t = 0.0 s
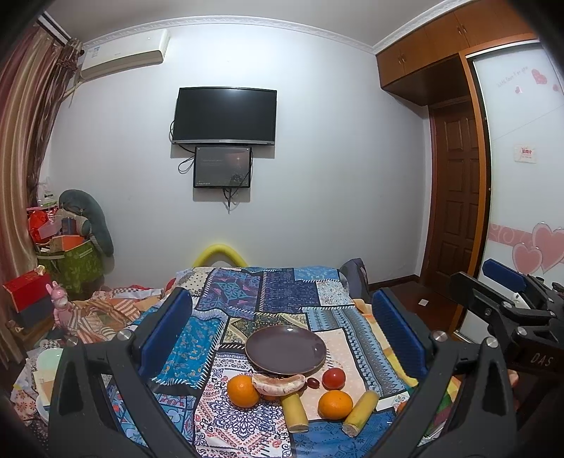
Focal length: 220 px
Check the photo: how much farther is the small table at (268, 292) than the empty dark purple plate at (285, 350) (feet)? 1.0 feet.
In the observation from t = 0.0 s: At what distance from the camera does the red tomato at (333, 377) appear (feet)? 1.1 feet.
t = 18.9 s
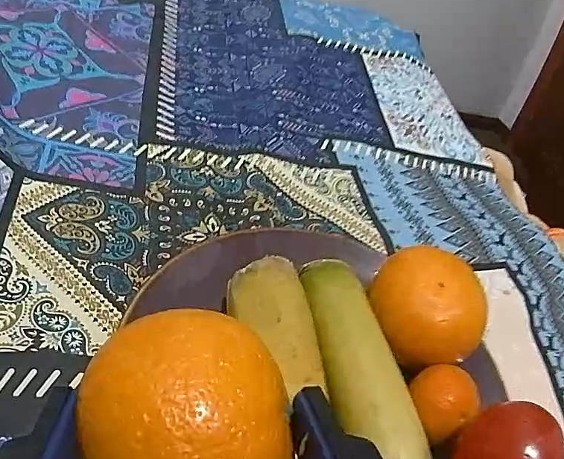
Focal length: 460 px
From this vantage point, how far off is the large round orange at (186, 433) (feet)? 0.3 feet.
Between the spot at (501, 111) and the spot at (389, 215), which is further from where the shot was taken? The spot at (501, 111).
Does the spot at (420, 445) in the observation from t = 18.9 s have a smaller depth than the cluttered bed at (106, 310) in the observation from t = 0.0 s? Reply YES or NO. YES.
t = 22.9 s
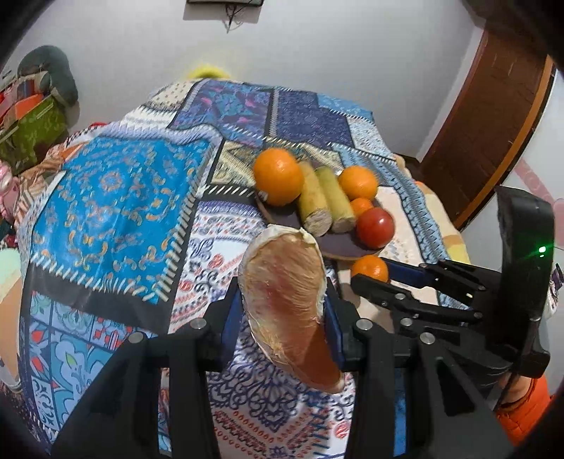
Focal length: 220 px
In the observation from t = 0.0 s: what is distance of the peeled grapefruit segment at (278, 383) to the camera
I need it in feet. 1.0 feet.
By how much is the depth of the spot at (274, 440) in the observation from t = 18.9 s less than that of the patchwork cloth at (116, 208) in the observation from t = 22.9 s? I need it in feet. 0.3 feet.
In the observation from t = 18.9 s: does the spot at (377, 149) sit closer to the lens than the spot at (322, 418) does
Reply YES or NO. NO.
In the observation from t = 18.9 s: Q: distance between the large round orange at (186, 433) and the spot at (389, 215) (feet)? 0.9 feet.
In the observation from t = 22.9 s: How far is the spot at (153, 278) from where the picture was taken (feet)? 0.6 feet.
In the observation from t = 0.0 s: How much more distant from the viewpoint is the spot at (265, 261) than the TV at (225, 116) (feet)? 1.1 feet.
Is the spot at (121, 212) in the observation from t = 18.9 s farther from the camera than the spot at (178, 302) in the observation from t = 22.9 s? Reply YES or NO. YES.
